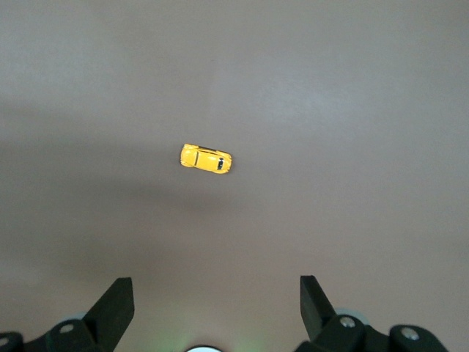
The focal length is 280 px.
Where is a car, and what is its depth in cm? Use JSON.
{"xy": [205, 158], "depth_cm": 57.4}
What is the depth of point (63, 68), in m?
0.601
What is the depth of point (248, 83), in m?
0.584
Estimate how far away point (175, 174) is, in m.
0.631
